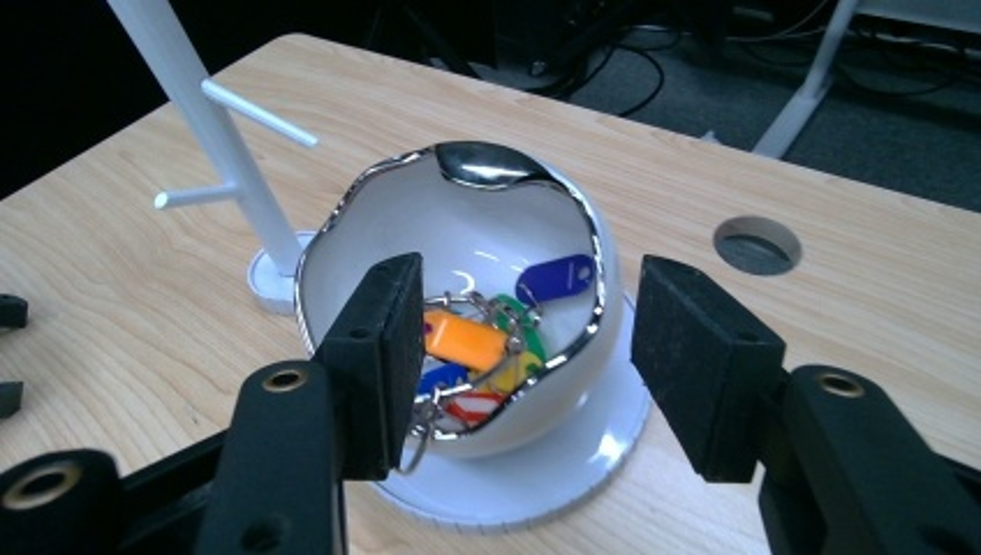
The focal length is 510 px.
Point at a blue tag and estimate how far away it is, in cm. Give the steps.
Location: (561, 278)
Edges: (550, 261), (559, 297)
Size in the image = √((559 − 550)² + (297 − 261)²) = 37 px
Real size ≈ 1.9 cm
Depth = focal length × real size ÷ size in the image = 510 × 1.9 ÷ 37 = 26.2 cm
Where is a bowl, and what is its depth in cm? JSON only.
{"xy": [461, 202], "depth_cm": 25.0}
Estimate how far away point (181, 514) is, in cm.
6.0
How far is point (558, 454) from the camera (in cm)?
22.4
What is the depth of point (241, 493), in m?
0.050
